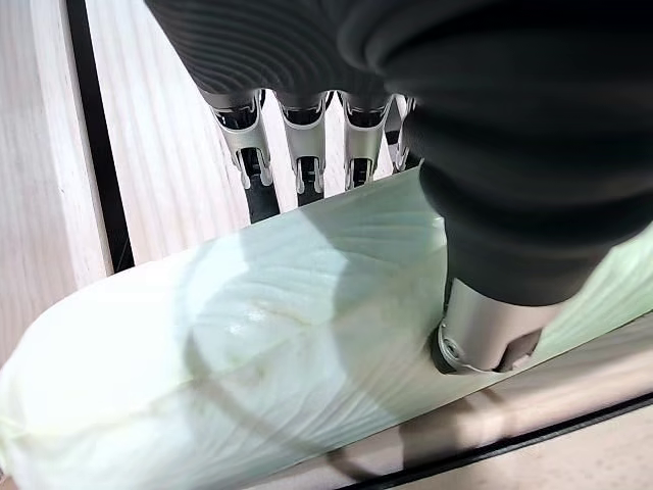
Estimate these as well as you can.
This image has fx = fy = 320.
### I want to know how far pixel column 381, row 403 is from the camera. [cm]
8.9 cm

### When you look at this photo, can you tell me which of the two, pixel column 82, row 34 or pixel column 266, row 407, is positioned farther away from the camera that took it?
Pixel column 82, row 34

### Work out how far pixel column 40, row 377 is from the camera's viewpoint. [cm]
9.1 cm

